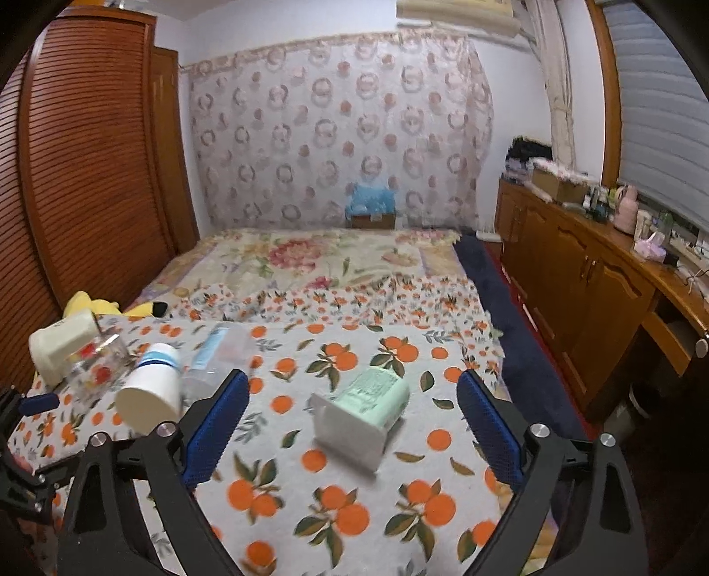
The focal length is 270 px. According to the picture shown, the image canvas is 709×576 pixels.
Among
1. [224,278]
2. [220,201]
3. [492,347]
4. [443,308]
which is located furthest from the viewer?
[220,201]

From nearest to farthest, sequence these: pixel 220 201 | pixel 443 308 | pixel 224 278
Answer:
pixel 443 308
pixel 224 278
pixel 220 201

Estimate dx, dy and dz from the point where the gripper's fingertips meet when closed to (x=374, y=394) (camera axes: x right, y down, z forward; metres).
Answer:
(0.014, 0.033, 0.059)

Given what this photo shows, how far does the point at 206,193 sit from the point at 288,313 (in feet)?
5.93

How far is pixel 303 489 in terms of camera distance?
17.0cm

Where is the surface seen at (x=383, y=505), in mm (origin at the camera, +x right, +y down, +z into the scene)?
(23, 152, 158)

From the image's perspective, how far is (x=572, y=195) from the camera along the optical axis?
1.05m

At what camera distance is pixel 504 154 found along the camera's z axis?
1.63m

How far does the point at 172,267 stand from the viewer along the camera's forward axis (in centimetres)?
102.0

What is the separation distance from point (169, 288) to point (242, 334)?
0.87 m

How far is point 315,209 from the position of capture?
79.31 inches

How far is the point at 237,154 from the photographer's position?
1784 millimetres

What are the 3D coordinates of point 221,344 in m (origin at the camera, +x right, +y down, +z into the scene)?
(-0.124, 0.043, 0.234)

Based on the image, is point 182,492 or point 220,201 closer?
point 182,492

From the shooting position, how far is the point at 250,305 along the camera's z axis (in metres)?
0.79

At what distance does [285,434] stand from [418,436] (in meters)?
0.12

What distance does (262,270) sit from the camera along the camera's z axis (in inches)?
42.10

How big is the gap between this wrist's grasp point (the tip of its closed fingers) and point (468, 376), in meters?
0.05

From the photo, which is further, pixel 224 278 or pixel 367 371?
pixel 224 278

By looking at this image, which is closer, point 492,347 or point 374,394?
point 374,394

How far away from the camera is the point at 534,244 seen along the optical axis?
135.1cm

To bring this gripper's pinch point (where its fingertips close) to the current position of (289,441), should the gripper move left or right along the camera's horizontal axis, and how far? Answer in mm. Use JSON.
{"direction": "left", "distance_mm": 56}

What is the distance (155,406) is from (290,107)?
2064 mm

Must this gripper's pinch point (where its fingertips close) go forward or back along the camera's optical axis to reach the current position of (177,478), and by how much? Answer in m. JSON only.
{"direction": "back", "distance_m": 0.085}

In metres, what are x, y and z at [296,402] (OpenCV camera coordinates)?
(-0.054, 0.099, 0.242)

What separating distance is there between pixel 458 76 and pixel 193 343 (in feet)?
7.01

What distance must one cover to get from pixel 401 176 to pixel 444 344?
1.82 metres
